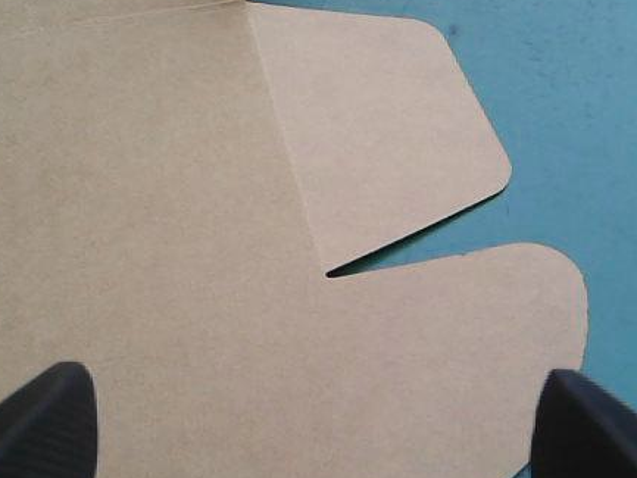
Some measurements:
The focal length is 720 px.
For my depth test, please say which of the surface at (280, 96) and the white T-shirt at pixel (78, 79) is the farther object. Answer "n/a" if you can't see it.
n/a
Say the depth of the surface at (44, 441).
The surface at (44, 441) is at a depth of 3.9 in.
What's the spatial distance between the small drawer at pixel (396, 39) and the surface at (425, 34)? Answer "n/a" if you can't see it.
n/a
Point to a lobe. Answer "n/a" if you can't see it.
(455, 336)
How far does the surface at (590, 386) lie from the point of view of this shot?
The distance from the camera to the surface at (590, 386) is 4.4 in.
